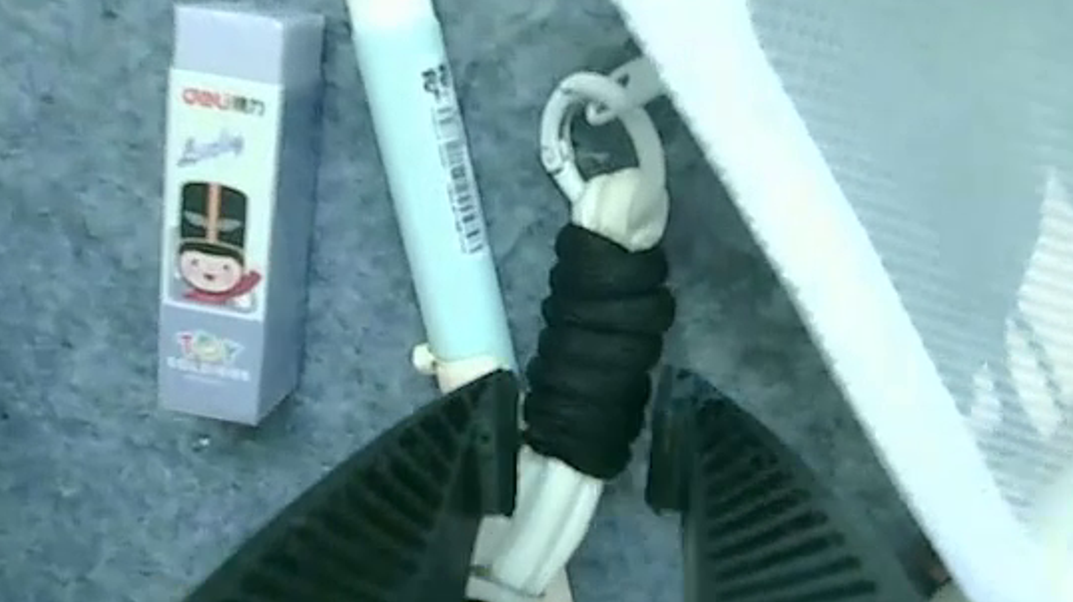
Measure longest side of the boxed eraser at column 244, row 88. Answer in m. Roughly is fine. Around 0.06 m.
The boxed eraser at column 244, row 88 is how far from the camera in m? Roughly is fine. Around 0.12 m.
